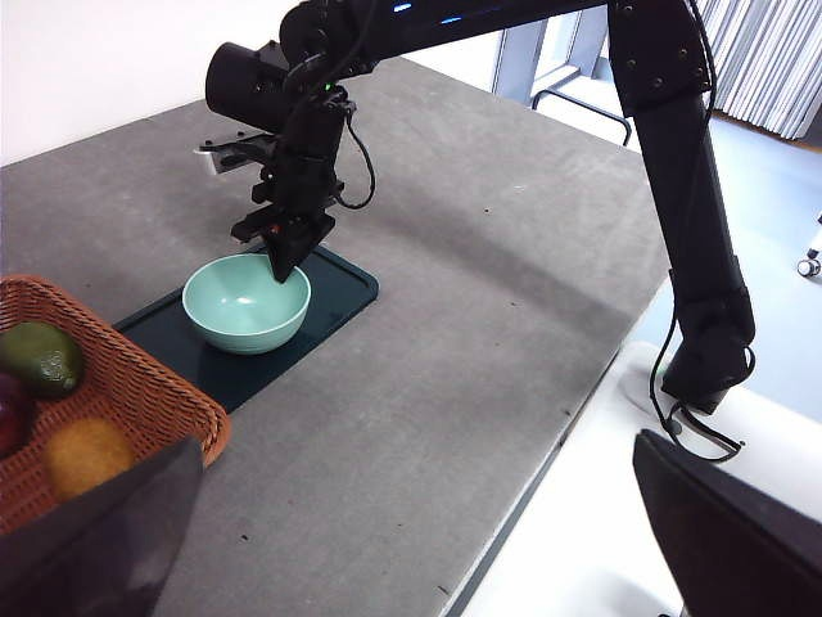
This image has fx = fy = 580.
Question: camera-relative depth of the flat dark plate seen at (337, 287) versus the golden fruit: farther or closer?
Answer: Farther.

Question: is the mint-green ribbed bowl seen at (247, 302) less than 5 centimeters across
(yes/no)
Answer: No.

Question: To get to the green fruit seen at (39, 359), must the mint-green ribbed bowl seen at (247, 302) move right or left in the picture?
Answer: Left.

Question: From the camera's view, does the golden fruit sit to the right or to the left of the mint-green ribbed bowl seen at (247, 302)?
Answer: Left.

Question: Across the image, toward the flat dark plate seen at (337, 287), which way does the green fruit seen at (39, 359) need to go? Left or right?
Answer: Right.

